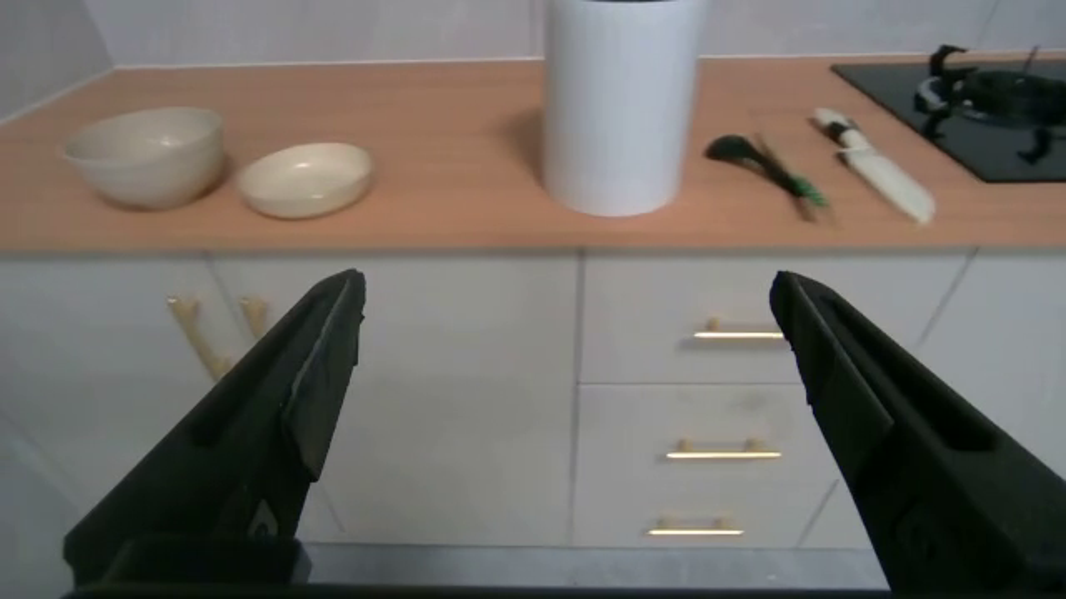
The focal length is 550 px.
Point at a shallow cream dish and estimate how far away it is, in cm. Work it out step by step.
Position in the image: (307, 178)
Edges: (240, 194), (371, 168)
Apparent size = sqrt((371 - 240)**2 + (194 - 168)**2) = 134 px
Physical size ~ 13.2 cm
Depth = focal length * physical size / apparent size = 550 * 13.2 / 134 = 54.2 cm
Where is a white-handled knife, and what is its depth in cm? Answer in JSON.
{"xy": [873, 165], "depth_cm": 58.7}
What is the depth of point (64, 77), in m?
0.850
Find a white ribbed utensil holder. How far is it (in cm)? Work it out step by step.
Position in the image: (620, 100)
Edges: (545, 106), (690, 108)
Apparent size = sqrt((690 - 545)**2 + (108 - 106)**2) = 145 px
Physical size ~ 13.0 cm
Depth = focal length * physical size / apparent size = 550 * 13.0 / 145 = 49.3 cm
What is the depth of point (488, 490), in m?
0.863
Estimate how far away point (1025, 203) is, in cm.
54.6
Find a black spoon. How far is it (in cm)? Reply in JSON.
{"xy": [745, 155], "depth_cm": 60.0}
